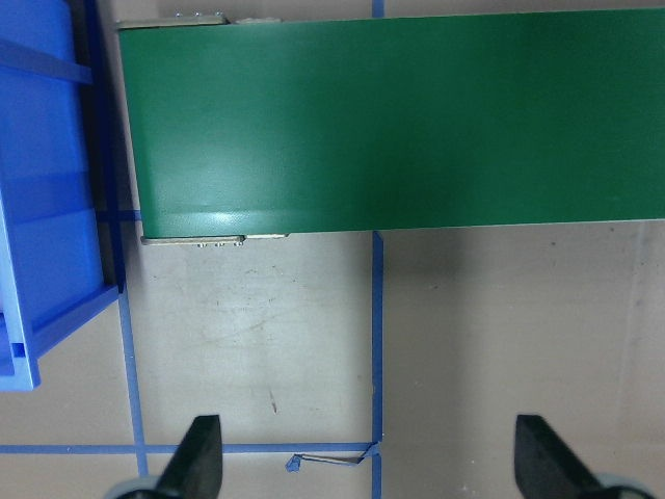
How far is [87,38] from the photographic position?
401 mm

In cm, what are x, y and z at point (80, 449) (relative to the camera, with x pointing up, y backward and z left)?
(-20.1, -48.7, 25.8)

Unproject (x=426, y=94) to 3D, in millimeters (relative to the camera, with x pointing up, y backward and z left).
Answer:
(113, -346, -66)

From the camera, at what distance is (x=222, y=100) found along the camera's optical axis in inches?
13.67

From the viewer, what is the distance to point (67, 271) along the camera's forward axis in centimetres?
38.1

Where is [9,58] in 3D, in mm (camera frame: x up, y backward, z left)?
(122, -303, 206)

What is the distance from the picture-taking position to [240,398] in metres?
0.474

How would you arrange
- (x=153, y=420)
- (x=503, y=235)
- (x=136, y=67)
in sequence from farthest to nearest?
1. (x=153, y=420)
2. (x=503, y=235)
3. (x=136, y=67)

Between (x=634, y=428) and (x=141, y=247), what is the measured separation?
511mm

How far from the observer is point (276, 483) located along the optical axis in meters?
0.494

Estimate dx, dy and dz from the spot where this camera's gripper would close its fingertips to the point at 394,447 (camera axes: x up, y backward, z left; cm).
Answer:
(-14.0, -32.5, -4.7)

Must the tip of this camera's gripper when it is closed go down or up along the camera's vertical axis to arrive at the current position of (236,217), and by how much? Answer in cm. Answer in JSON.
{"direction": "up", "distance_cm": 8.3}

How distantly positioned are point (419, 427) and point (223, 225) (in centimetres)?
28.2

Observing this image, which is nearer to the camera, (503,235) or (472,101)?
(472,101)

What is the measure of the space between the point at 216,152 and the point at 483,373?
0.320 metres

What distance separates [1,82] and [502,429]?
50.5cm

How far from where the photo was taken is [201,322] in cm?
45.7

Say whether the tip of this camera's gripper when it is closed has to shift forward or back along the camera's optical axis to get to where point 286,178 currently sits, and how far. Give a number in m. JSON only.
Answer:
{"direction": "forward", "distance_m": 0.199}

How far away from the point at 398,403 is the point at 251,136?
29.1 cm

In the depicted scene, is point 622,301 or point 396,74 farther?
point 622,301

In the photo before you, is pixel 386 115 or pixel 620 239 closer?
pixel 386 115

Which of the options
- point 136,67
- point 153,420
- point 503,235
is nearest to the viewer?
point 136,67

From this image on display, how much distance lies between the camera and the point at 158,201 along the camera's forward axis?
363mm

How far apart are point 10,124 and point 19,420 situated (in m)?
0.321

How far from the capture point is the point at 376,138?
0.354m

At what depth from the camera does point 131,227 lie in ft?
1.431

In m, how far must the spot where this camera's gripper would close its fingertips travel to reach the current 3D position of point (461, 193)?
0.240
